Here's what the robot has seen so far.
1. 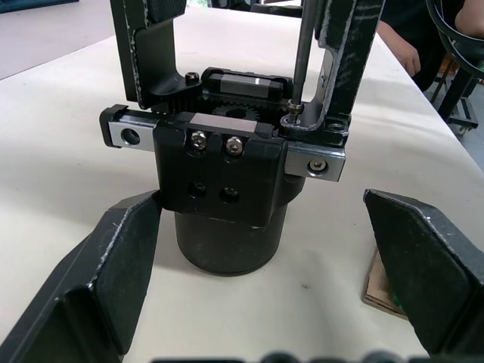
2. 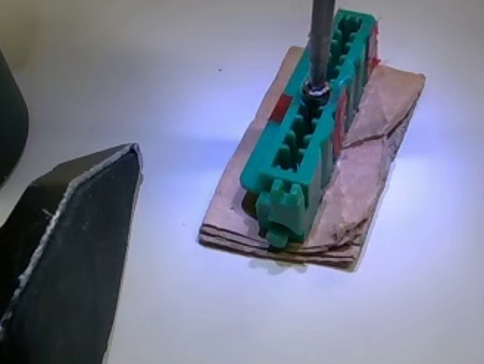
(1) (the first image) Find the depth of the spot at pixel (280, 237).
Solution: 12.6 cm.
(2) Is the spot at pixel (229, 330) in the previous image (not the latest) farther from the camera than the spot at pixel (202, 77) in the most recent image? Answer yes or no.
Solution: No.
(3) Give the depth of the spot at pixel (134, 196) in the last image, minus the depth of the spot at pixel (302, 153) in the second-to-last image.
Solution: 2.0 cm.
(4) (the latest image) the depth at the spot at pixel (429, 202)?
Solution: 9.9 cm.
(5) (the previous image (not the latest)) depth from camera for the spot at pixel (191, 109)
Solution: 10.9 cm.
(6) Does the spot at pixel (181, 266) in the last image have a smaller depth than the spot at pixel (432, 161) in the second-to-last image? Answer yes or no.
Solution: Yes.
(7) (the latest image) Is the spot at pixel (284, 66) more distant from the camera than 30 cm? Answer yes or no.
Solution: No.
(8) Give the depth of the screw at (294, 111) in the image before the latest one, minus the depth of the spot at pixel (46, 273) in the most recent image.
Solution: 2.1 cm.
